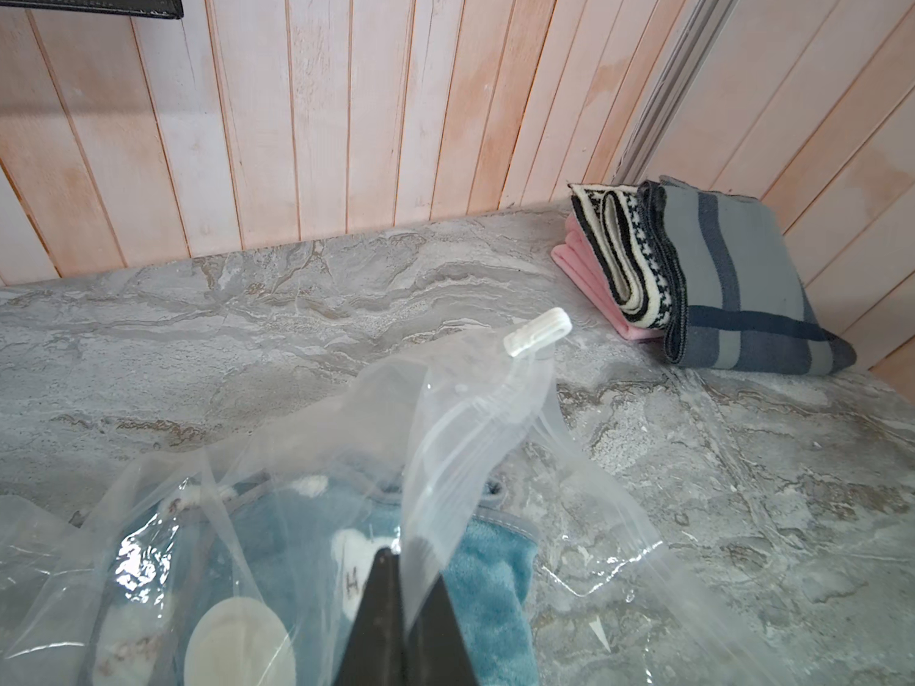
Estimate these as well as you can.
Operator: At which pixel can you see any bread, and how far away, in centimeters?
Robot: no bread in this image
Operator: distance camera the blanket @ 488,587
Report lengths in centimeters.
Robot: 25.9 cm
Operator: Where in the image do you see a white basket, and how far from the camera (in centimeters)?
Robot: no white basket in view
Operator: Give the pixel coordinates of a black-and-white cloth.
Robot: 621,257
